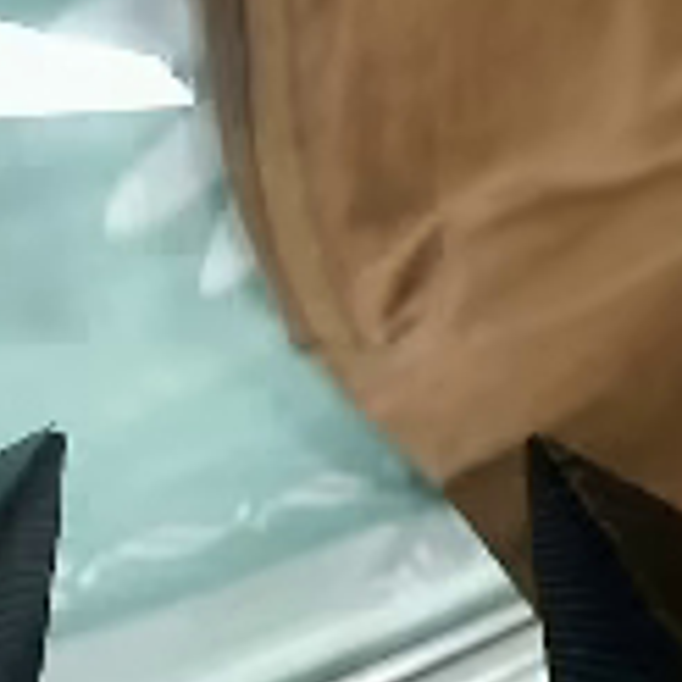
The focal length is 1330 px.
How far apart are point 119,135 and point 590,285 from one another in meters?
0.121

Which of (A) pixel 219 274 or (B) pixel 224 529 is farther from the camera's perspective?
(B) pixel 224 529

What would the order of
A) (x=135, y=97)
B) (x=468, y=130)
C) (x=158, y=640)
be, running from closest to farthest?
(x=135, y=97)
(x=468, y=130)
(x=158, y=640)

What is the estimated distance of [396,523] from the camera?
288mm

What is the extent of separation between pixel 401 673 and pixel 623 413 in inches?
3.77

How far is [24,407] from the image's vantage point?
18.9 cm

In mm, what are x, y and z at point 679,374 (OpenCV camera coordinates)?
(77, 8, 308)

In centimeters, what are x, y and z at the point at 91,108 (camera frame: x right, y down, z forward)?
(-3.0, -2.8, 15.9)

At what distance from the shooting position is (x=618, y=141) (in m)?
0.227

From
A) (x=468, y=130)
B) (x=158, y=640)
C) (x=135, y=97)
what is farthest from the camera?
(x=158, y=640)

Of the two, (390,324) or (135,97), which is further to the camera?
(390,324)

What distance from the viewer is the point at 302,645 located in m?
0.301

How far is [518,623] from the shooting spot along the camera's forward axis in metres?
0.377

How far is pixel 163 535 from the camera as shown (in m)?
0.235

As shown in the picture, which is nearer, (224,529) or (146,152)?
(146,152)

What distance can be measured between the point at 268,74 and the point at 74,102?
27 mm

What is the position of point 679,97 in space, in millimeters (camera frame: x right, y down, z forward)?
(58, -42, 229)

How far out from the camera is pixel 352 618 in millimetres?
307

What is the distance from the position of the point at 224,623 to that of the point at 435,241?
0.328ft

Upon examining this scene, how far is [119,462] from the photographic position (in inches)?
8.35

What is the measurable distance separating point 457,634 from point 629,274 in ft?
0.424

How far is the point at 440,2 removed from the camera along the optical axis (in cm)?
18.2

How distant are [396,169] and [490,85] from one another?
0.019 metres
